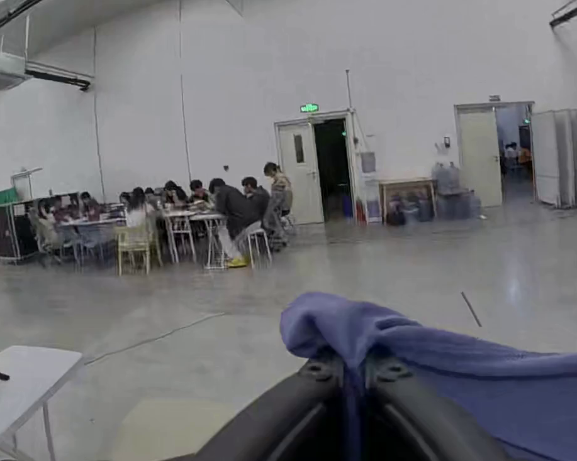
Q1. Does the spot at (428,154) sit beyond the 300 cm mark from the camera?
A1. Yes.

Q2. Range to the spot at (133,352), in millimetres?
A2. 2630 mm.

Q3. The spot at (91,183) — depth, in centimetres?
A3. 795.3 cm.

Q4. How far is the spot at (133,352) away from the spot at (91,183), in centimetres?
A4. 672.4 cm.

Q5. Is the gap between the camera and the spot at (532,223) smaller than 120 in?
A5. No.

